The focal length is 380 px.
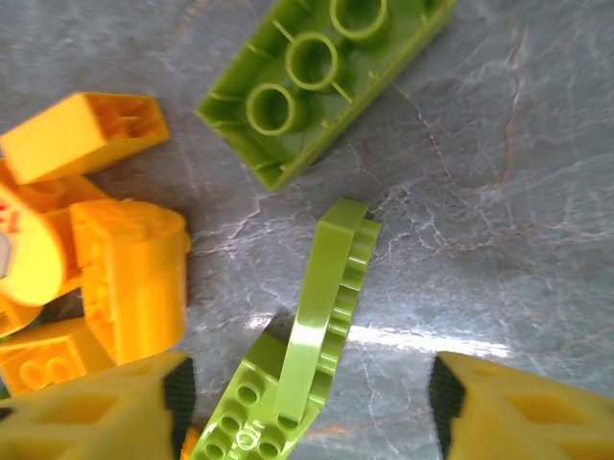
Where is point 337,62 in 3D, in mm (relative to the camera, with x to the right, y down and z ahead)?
(6, -40, 91)

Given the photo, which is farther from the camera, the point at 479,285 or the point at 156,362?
the point at 479,285

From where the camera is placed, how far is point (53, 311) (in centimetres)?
17.2

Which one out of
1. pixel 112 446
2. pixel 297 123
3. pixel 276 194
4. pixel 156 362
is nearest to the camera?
pixel 112 446

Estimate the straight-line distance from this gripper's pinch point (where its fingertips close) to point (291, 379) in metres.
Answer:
0.019

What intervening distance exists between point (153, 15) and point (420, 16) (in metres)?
0.087

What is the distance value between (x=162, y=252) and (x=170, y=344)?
0.035 metres

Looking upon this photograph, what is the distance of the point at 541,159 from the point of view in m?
0.104

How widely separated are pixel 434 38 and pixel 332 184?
0.051m

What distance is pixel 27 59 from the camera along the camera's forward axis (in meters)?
0.142

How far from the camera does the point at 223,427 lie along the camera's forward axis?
0.135 meters

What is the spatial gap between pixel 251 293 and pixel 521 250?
9.3cm

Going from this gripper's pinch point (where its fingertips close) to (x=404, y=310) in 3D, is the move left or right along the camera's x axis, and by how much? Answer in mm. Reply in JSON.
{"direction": "right", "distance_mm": 31}

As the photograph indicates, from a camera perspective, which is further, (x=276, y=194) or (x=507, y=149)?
(x=276, y=194)

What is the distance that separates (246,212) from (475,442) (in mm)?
95

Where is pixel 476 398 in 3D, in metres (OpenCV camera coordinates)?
(0.031, 0.032, 0.069)

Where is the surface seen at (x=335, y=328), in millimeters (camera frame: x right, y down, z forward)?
(7, 30, 110)

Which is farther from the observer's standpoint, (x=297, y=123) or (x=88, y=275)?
(x=88, y=275)

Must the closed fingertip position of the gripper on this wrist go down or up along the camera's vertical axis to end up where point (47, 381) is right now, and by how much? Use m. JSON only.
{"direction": "down", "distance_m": 0.030}

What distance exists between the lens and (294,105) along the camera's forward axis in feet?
0.317

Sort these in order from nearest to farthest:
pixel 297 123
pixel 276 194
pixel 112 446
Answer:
pixel 112 446
pixel 297 123
pixel 276 194

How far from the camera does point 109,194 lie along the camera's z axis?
147 millimetres

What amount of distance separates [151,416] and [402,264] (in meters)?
0.084

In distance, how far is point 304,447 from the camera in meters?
0.156

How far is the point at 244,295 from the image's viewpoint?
0.143 metres

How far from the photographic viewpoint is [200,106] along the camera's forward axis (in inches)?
4.03

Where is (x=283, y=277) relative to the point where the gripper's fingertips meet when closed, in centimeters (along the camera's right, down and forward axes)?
(-1.0, -1.7, 4.3)
